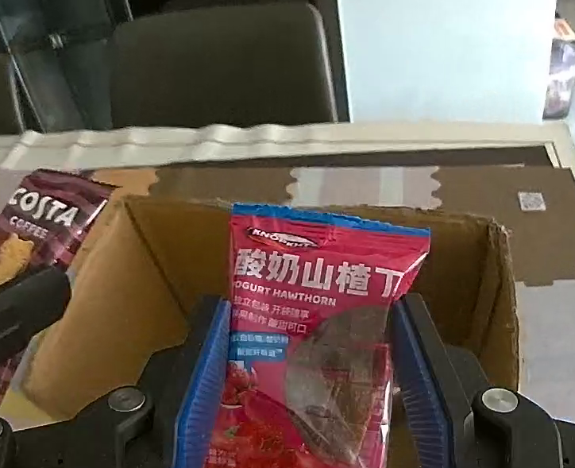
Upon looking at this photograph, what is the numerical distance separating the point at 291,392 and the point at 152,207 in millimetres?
210

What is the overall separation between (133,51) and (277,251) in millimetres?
708

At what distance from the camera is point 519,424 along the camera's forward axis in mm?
71

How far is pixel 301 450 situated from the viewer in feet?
0.383

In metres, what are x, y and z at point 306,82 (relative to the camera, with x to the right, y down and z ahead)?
(0.026, -0.217, 0.679)

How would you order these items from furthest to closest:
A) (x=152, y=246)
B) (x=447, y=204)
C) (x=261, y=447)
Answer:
(x=447, y=204) → (x=152, y=246) → (x=261, y=447)

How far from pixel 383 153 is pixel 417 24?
2.741 ft

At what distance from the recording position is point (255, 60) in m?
0.684

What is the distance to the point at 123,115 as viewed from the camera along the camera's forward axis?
765mm

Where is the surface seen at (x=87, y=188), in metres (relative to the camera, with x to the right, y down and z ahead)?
(-0.066, -0.014, 0.152)

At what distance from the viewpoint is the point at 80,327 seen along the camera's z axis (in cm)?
26.5

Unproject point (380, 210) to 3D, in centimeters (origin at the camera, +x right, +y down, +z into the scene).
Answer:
(5.0, -1.2, 25.9)

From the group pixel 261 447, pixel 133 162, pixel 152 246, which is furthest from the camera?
pixel 133 162

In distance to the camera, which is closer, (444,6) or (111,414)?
(111,414)

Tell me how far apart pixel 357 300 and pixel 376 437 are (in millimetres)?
36

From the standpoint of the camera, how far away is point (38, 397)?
215 millimetres

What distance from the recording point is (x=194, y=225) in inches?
11.94

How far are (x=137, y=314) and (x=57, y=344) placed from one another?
8.8 centimetres

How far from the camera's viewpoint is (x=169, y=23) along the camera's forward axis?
698mm

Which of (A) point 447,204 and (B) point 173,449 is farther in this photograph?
(A) point 447,204

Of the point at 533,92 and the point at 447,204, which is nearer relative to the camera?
the point at 447,204

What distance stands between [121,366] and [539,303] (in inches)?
12.83

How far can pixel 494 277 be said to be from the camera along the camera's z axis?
0.801 feet
